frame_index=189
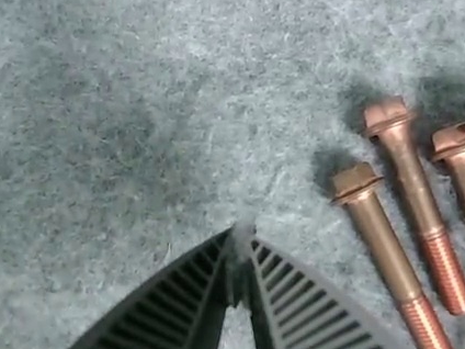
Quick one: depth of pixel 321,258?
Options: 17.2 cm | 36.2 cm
17.2 cm
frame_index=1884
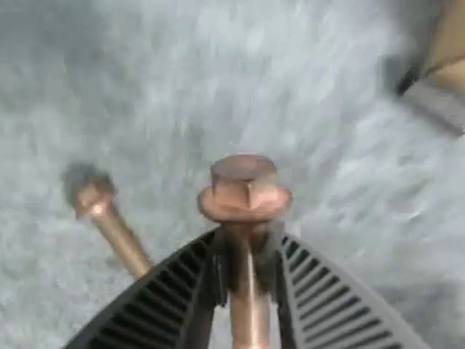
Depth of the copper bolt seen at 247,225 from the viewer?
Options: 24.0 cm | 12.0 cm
12.0 cm
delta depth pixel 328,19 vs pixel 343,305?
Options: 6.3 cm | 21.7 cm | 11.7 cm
11.7 cm
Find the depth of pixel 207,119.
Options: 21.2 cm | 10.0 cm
21.2 cm
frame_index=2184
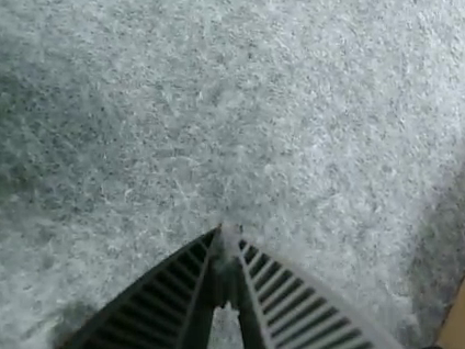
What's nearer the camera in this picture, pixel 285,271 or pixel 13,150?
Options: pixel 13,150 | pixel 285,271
pixel 285,271
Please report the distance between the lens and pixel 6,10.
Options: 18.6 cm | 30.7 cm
18.6 cm
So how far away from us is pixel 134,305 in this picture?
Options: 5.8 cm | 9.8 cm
9.8 cm
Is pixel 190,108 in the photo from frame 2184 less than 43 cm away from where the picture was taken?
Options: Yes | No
Yes
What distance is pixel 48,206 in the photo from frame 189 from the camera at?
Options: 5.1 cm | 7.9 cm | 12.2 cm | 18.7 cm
18.7 cm
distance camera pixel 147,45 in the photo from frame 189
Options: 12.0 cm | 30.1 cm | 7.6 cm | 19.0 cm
19.0 cm
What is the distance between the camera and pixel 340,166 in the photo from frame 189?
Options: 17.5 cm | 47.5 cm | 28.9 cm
17.5 cm
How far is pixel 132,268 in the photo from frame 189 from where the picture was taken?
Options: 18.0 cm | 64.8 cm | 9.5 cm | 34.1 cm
18.0 cm
